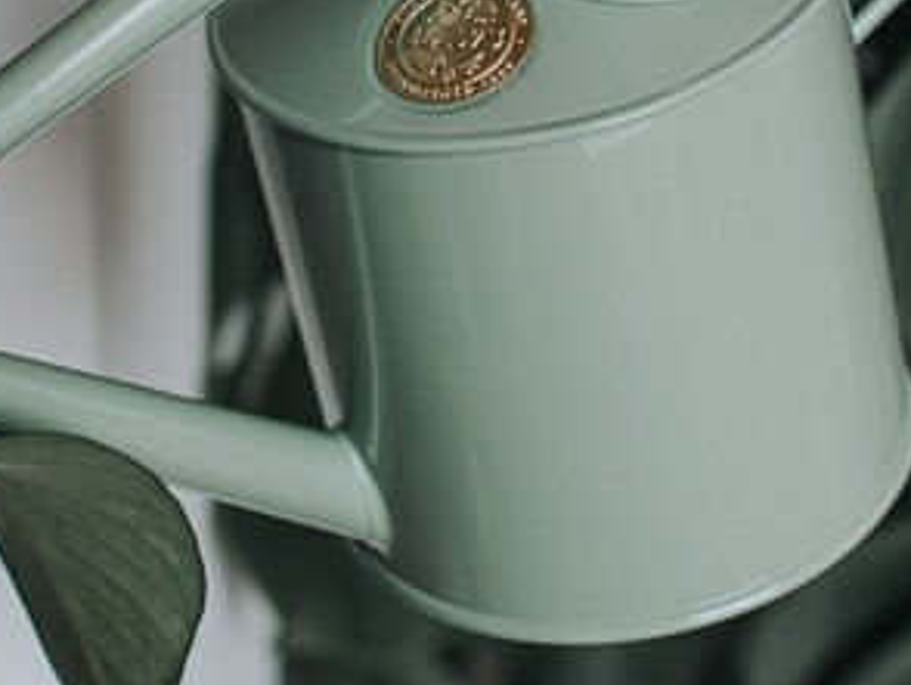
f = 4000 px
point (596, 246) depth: 64 cm.
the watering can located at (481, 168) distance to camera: 63 cm.
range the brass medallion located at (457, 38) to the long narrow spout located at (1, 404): 10 cm.
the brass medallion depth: 65 cm.
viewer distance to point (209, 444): 66 cm.
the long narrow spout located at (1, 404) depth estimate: 62 cm.
